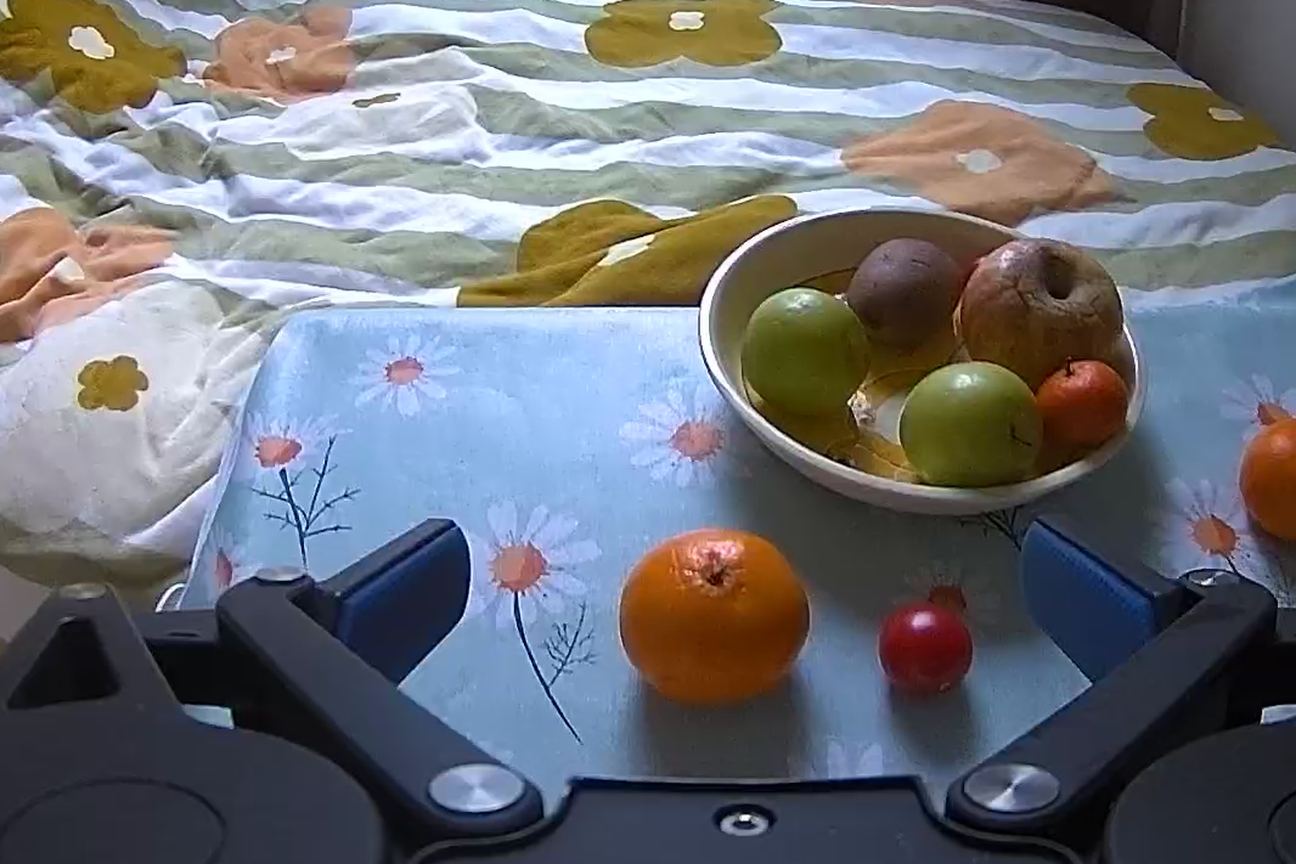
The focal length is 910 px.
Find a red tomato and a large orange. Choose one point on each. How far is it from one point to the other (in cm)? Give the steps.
Red tomato: pixel (924, 639), depth ≈ 28.6 cm
Large orange: pixel (714, 617), depth ≈ 26.9 cm
Offset in the image plane ≈ 7.1 cm
Depth offset = 28.6 − 26.9 = 1.7 cm
Straight-line distance = √(offset in the image plane² + depth offset²) = √(7.1² + 1.7²) = 7.3 cm
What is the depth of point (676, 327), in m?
0.447
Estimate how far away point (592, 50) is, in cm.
115.0
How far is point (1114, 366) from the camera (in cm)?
38.8
